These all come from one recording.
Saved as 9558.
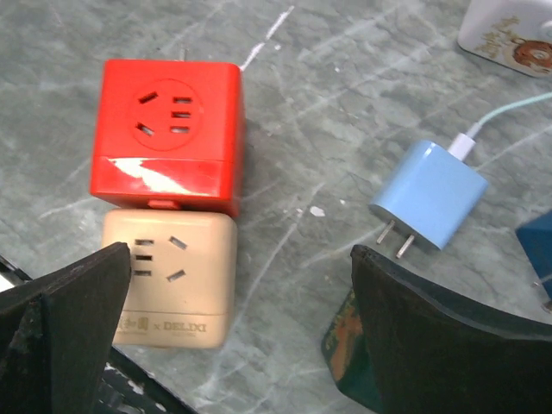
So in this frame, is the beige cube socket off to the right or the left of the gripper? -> left
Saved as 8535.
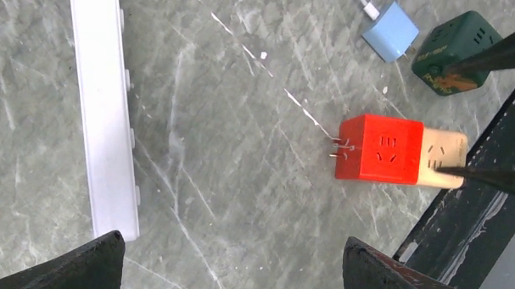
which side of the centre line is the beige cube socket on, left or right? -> right
